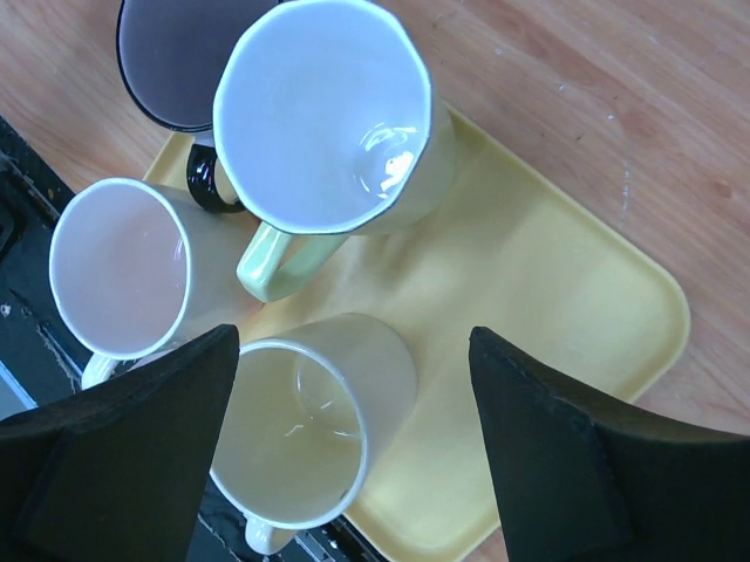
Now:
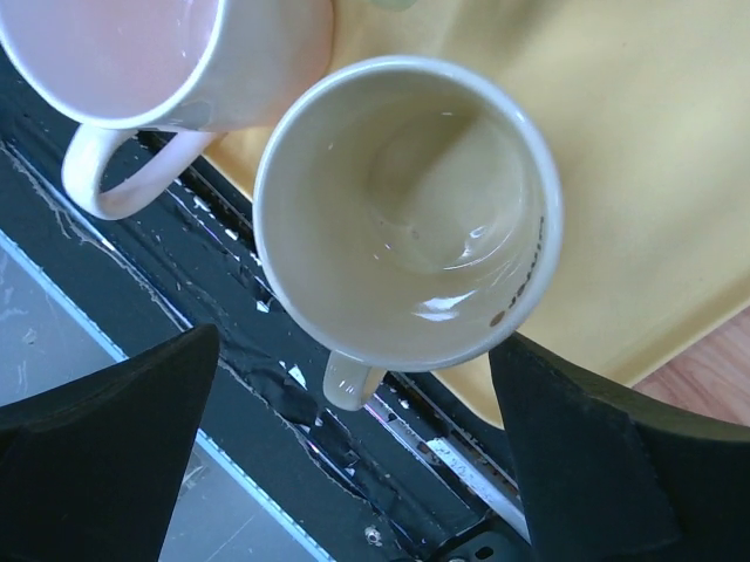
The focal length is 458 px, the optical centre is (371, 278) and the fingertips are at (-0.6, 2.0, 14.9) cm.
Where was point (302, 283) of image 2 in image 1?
[232, 464]
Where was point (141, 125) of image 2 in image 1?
[141, 357]
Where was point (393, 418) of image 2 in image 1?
[326, 557]
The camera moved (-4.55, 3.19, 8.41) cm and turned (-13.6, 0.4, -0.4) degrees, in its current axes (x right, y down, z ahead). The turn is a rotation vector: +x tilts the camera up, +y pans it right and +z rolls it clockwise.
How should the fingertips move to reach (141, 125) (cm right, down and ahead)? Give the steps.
Same point in image 1: (141, 357)
Lens distortion: small
Without the rotation = (141, 357) rotated by (13.6, -0.4, 0.4) degrees = (140, 246)
Parallax in y = 246 - 125 = 121 px
Pixels from centre = 246 - 278 = -32 px
Depth = (focal length × move down - pixels from centre × move ahead) / parallax = (458 × 3.19 - (-32) × 8.41) / 121 = (1461.02 - (-269.12)) / 121 = 1730.14 / 121 = 14.3 cm
Right of the camera = (x - centre x) × depth / focal length = (141 - 371) × 14.3 / 458 = -7.2 cm
Down from the camera = (y - centre y) × depth / focal length = (125 - 278) × 14.3 / 458 = -4.8 cm
Offset = (right, down, depth) - fingertips = (-7.2, -4.8, 14.3) - (-0.6, 2.0, 14.9) = (-6.6, -6.8, -0.6) cm
If I closed now, would that point be between the fingertips? no
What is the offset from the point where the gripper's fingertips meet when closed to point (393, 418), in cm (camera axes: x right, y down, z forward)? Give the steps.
Same point in image 1: (326, 557)
Lens distortion: small
Without the rotation = (326, 557) rotated by (13.6, -0.4, 0.4) degrees = (326, 424)
Parallax in x = 326 - 393 = -67 px
Pixels from centre = 326 - 371 = -45 px
Depth = (focal length × move right - pixels from centre × move ahead) / parallax = (458 × (-4.55) - (-45) × 8.41) / (-67) = (-2083.9 - (-378.45)) / (-67) = -1705.45 / (-67) = 25.5 cm
Right of the camera = (x - centre x) × depth / focal length = (393 - 371) × 25.5 / 458 = 1.2 cm
Down from the camera = (y - centre y) × depth / focal length = (418 - 278) × 25.5 / 458 = 7.8 cm
Offset = (right, down, depth) - fingertips = (1.2, 7.8, 25.5) - (-0.6, 2.0, 14.9) = (1.8, 5.8, 10.6) cm
If I closed now, would that point be between the fingertips? no
